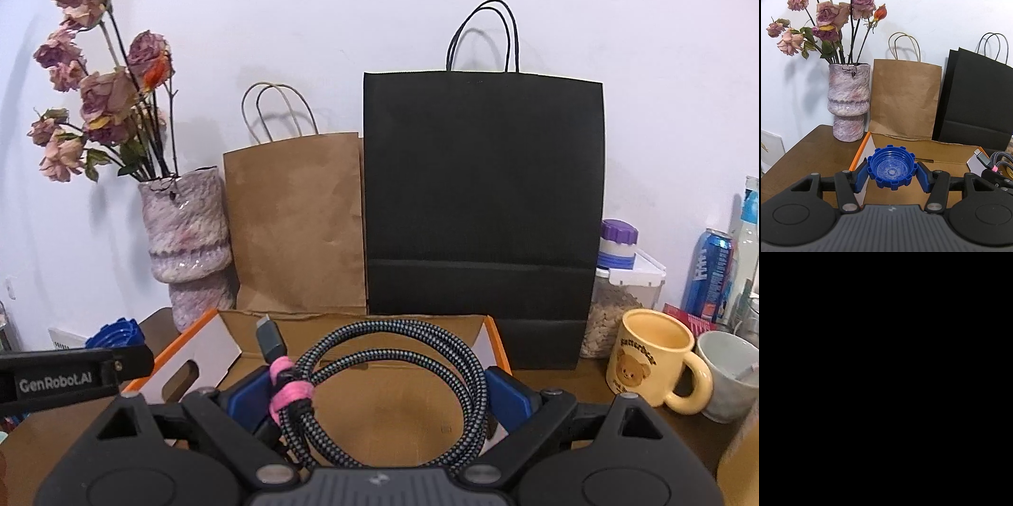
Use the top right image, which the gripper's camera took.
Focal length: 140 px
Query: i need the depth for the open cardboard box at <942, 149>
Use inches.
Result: approx. 15.0 inches
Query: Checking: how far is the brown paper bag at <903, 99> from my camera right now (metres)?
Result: approx. 0.413 metres
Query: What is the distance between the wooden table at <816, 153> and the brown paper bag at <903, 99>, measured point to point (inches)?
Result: approx. 11.8 inches
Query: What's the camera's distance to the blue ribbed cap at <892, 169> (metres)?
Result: approx. 0.148 metres
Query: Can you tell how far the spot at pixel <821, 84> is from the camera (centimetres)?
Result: approx. 51.2 centimetres
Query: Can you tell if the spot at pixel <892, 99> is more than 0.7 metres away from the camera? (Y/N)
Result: N
